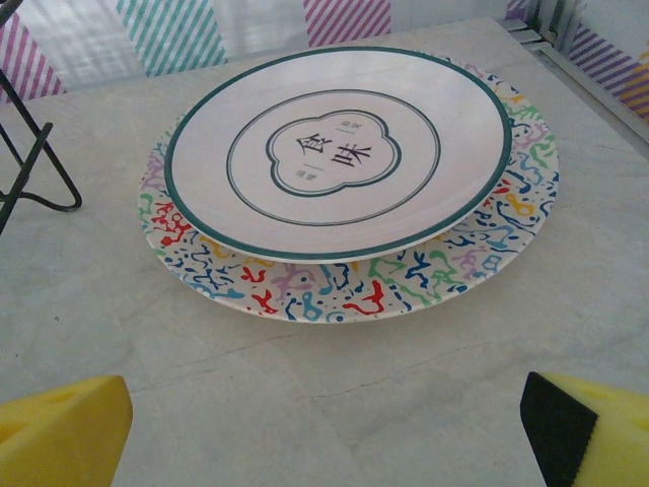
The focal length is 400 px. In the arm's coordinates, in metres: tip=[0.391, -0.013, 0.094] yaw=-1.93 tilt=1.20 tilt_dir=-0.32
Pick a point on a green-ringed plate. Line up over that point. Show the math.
Green-ringed plate: pixel (340, 152)
Spot straight below the gripper: (347, 477)
Error right in the image ≈ 0.006 m
Error up in the image ≈ 0.173 m
Image right, in the arm's axes = (cos(yaw), sin(yaw)) = (cos(-1.93), sin(-1.93)) = (-0.352, -0.936)
Image up, in the arm's axes = (-sin(yaw), cos(yaw)) = (0.936, -0.352)
Move = error right * image right + error up * image up = 0.006 * (-0.352, -0.936) + 0.173 * (0.936, -0.352) = (0.160, -0.067) m
Target = tip + move = (0.391, -0.013) + (0.160, -0.067) = (0.551, -0.080) m
Distance to move = sqrt(0.160^2 + (-0.067)^2) = 0.173 m
Lined up to begin with (within 0.02 m)? 0.173 >= 0.02, so no
